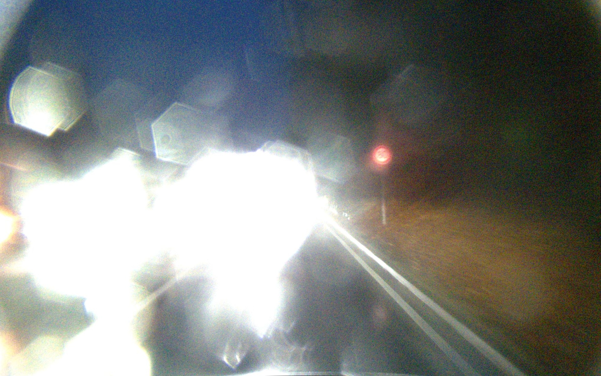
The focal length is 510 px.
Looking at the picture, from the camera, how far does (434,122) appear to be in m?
23.8

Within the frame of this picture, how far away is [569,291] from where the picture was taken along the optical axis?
5900 millimetres

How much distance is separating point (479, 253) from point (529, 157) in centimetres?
429

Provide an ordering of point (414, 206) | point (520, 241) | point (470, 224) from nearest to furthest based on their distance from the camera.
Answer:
point (520, 241), point (470, 224), point (414, 206)

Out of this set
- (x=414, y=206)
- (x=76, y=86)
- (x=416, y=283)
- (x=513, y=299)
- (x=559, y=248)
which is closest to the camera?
(x=513, y=299)

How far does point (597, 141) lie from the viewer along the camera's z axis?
32.3 ft

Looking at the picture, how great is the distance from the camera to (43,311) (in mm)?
6929

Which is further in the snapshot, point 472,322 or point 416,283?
point 416,283

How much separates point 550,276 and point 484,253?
231 centimetres

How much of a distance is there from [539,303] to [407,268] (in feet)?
10.2

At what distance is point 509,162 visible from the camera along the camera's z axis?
13.2 m

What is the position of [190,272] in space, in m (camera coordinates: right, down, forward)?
(-2.06, 1.50, 9.07)

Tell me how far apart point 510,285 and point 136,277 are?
555 centimetres

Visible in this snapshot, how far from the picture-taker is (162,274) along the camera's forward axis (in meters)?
8.69

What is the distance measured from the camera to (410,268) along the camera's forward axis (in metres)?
9.22

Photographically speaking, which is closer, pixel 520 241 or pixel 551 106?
pixel 520 241

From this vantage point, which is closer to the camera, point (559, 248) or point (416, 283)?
point (559, 248)

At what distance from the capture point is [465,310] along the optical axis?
19.6ft

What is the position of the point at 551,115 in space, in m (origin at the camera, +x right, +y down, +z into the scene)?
(6.61, -1.79, 13.60)

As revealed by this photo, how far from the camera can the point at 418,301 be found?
6.89m

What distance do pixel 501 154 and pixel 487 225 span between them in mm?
5034

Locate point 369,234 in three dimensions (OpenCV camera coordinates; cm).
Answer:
(203, 148, 1595)

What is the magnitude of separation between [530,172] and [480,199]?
1364 millimetres
